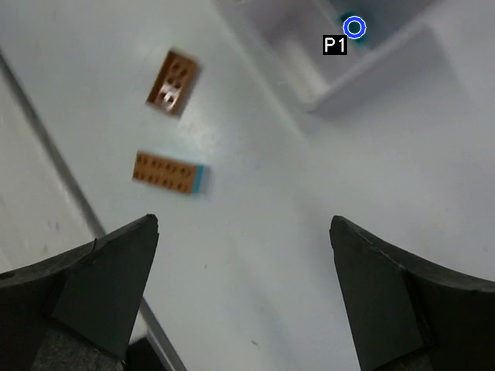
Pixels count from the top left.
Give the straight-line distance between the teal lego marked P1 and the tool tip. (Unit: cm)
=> 22.2
